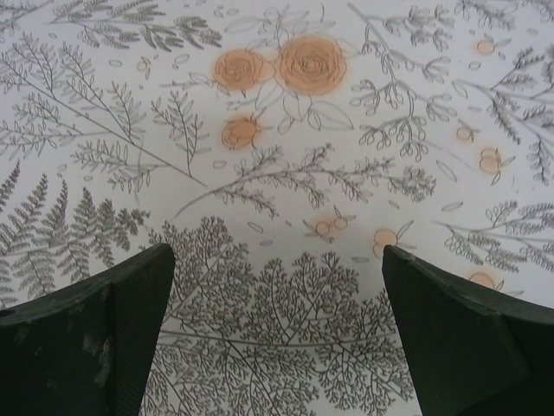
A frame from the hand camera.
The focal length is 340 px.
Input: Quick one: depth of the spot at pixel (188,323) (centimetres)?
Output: The spot at pixel (188,323) sits about 16.1 centimetres away.
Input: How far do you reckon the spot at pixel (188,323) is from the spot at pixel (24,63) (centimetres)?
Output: About 18.5 centimetres.
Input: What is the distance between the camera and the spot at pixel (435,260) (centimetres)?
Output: It's roughly 16.0 centimetres from the lens.
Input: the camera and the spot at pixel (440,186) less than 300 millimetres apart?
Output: yes
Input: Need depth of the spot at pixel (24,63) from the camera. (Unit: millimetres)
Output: Somewhere near 203 millimetres.
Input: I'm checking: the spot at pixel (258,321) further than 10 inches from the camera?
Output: no
